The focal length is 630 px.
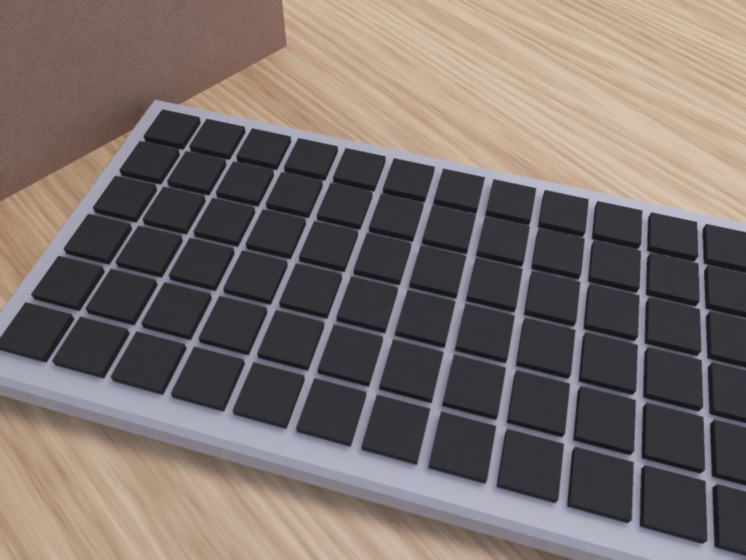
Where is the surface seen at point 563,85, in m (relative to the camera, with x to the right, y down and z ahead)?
(0.088, -0.090, 0.291)

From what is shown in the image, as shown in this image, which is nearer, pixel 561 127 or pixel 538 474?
pixel 538 474

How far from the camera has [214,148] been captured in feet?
0.781

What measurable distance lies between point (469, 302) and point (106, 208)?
0.129 m

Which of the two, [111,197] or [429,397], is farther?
[111,197]

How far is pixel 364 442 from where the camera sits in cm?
17.4

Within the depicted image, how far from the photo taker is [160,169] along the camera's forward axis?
0.759ft

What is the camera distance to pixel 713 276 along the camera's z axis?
209 millimetres

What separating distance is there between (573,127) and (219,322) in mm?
177

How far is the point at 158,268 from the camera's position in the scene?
20.6 cm

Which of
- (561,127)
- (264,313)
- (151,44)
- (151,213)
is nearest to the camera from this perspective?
(264,313)

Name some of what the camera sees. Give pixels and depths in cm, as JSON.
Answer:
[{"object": "keyboard", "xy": [403, 334], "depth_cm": 19.5}]

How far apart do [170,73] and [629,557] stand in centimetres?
24.1

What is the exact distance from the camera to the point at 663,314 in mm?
200

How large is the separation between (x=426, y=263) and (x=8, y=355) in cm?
13.2

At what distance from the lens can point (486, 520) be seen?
0.167 meters

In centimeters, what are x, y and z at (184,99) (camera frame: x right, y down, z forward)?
(-8.3, -8.0, 27.8)

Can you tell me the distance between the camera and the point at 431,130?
0.892 ft
